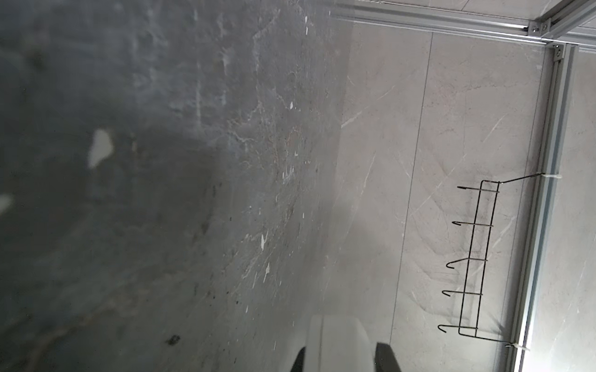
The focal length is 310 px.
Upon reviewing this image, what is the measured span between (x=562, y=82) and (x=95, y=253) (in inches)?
32.97

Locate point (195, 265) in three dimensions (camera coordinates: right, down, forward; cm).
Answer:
(-2.9, 2.2, 9.6)

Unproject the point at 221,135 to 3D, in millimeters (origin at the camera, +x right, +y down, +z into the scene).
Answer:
(-23, -15, 101)

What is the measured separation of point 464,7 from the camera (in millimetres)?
606

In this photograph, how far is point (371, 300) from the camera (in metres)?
0.73

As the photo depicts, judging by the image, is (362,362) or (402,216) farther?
(402,216)

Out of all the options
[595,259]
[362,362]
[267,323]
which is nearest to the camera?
[362,362]

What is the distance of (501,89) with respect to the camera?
645 mm

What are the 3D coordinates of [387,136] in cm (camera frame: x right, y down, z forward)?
(21.1, -10.9, 70.2)

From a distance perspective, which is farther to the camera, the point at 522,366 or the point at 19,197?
the point at 522,366

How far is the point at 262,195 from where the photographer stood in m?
0.15

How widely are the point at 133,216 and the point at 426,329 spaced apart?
788 mm

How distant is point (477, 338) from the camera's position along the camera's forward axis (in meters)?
0.68

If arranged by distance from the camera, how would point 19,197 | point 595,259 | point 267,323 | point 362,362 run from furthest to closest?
point 595,259 > point 267,323 > point 362,362 > point 19,197

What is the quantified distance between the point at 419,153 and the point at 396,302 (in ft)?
1.10

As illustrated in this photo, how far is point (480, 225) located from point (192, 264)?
0.73m

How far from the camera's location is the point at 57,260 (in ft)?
0.17

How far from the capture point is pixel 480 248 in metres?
0.67

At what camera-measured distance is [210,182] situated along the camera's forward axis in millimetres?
98

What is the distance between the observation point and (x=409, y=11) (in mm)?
647

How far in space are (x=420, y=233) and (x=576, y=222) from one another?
1.181 ft

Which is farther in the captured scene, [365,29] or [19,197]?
[365,29]

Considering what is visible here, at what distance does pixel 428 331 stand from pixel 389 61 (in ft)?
1.97
